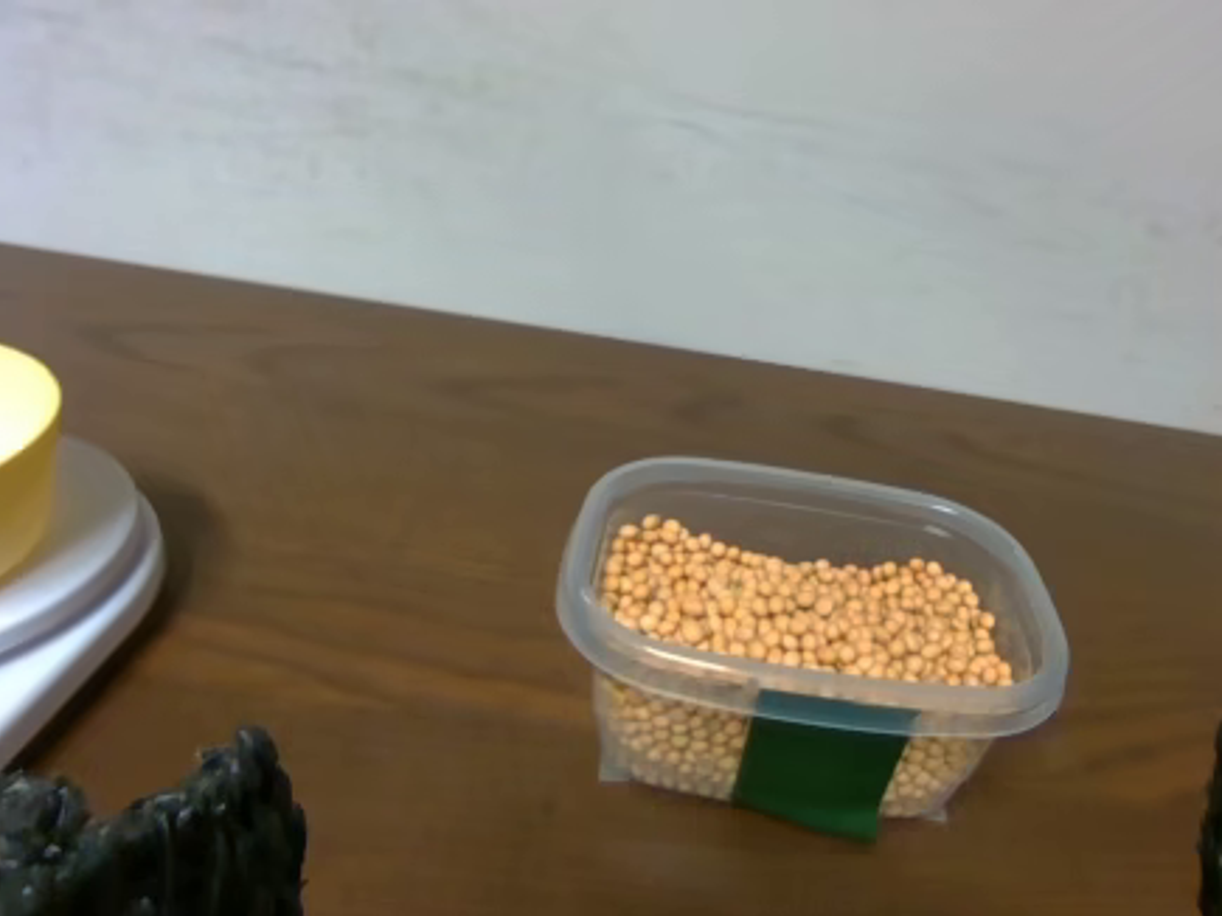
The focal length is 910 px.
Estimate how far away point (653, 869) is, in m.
0.276
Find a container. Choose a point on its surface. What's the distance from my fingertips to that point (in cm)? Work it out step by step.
Where the fingertips would meet: at (730, 835), depth ≈ 9.5 cm
Container: at (689, 692), depth ≈ 25.2 cm
Forward = object depth - fingertip depth = 25.2 - 9.5 = 15.7 cm
Right of the fingertips ≈ -1.2 cm
Down from the fingertips ≈ 1.8 cm
Straight-line distance = sqrt(forward^2 + right^2 + down^2) = sqrt(15.7^2 + (-1.2)^2 + 1.8^2) = 15.8 cm
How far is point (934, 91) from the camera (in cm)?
54.0
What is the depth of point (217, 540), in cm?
37.6
